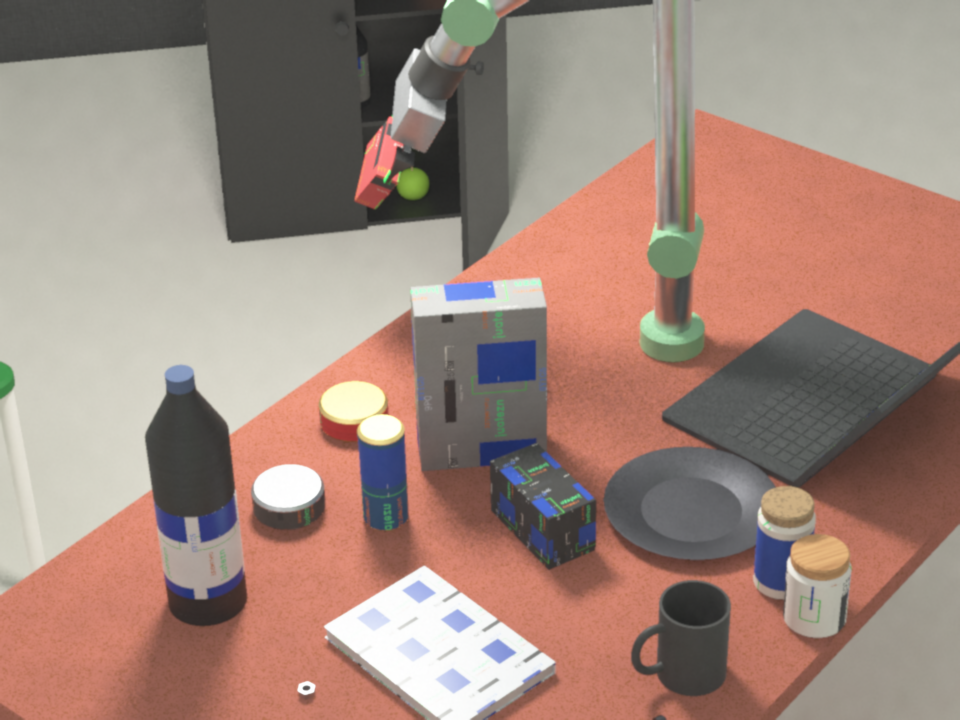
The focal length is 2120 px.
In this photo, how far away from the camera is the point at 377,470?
2.39m

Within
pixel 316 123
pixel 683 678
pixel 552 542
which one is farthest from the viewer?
pixel 316 123

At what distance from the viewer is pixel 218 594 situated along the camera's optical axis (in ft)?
7.56

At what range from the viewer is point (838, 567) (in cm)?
223.7

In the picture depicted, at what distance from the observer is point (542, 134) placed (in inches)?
189.75

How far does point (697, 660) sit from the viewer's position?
7.196 ft

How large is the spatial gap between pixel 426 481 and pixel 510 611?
0.815 ft

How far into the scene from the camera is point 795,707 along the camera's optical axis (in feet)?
10.96

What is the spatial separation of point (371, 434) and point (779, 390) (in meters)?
0.56

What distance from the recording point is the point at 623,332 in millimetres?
2763

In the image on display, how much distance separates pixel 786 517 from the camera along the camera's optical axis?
227.1 cm

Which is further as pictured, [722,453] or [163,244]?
[163,244]

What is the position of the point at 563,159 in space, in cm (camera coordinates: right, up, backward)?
(18.6, 44.6, -472.7)

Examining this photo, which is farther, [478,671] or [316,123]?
[316,123]

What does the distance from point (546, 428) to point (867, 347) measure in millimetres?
464

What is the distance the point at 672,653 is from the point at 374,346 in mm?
719

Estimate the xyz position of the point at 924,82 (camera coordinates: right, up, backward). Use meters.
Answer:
(1.043, 0.651, -4.982)
